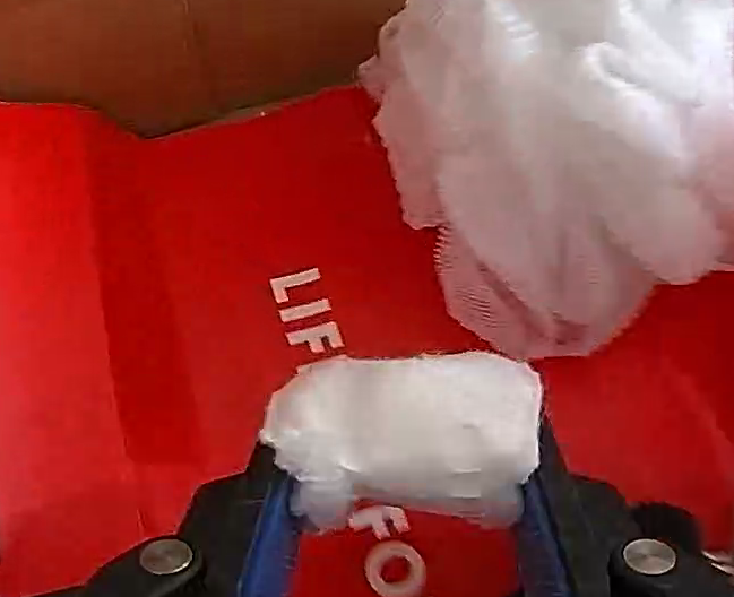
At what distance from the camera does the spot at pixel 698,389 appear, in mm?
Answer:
164 mm
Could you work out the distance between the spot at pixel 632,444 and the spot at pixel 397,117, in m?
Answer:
0.096 m
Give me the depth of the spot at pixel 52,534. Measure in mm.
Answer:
125 mm
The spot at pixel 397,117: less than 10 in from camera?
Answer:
yes
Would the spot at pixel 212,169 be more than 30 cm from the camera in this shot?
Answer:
no
